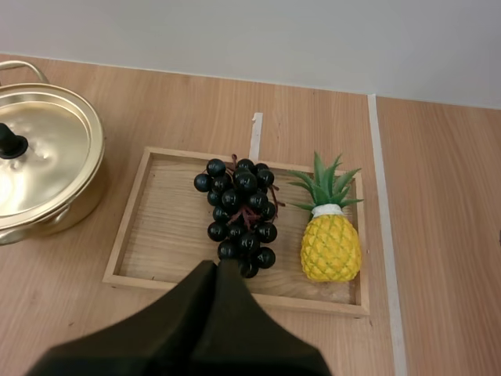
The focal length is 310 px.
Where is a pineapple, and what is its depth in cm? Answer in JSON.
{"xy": [331, 258], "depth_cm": 27.5}
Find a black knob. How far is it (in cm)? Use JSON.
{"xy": [12, 145], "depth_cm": 28.3}
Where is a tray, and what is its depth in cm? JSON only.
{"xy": [162, 240], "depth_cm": 33.1}
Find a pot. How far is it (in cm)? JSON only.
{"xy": [52, 174], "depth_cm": 29.0}
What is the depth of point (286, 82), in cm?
44.9
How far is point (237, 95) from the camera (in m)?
0.44
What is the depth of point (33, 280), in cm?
31.4
